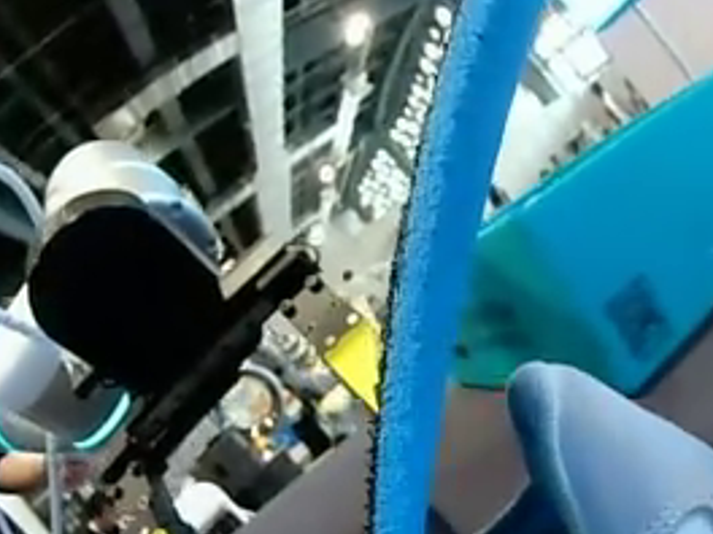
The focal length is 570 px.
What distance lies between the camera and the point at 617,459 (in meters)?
0.096

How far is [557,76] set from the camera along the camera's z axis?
661.1 cm

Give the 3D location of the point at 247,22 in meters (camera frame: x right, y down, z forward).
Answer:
(-1.278, -2.913, 6.159)

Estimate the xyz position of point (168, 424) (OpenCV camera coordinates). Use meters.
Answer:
(-0.082, 0.065, 0.231)

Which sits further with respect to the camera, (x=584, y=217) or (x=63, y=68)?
(x=63, y=68)

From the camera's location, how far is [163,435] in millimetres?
229

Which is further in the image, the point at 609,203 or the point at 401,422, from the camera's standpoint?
the point at 609,203

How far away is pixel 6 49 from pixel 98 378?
6172 mm

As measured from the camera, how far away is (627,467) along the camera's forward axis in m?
0.095

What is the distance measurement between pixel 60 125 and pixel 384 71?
4.397 meters

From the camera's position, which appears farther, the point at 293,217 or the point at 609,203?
the point at 293,217

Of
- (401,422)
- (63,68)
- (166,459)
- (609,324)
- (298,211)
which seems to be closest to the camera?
(401,422)

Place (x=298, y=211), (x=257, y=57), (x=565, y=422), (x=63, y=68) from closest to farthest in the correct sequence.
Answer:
(x=565, y=422)
(x=63, y=68)
(x=257, y=57)
(x=298, y=211)

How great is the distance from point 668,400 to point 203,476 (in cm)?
267.3

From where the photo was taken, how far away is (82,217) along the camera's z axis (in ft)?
0.658

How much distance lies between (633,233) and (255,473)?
258.9 centimetres

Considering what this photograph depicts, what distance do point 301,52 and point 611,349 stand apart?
756.4 centimetres

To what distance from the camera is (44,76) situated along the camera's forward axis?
5.425 m

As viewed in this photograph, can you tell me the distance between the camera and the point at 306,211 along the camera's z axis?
26.455ft

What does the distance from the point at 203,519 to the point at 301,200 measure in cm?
621.9

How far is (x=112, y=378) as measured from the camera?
0.775 feet

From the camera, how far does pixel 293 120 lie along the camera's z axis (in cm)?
796.4

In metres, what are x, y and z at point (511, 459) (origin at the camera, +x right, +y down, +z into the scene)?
(0.111, 0.135, 0.377)
